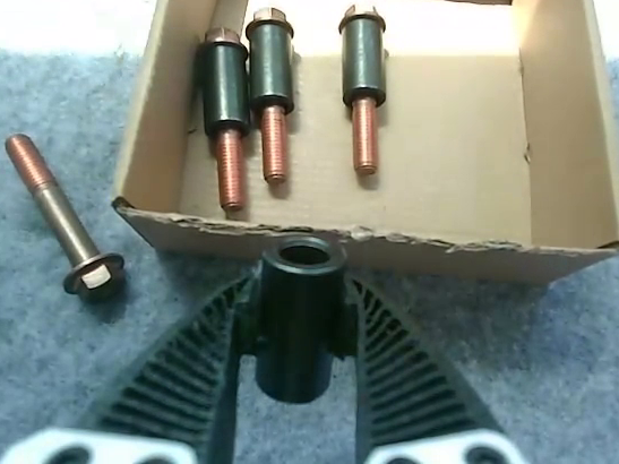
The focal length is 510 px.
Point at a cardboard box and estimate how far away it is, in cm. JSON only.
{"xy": [498, 186], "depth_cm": 21.2}
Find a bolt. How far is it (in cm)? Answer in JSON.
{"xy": [95, 277], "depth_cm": 17.3}
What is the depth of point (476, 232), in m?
0.203
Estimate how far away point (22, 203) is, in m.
0.194
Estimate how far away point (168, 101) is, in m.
0.177
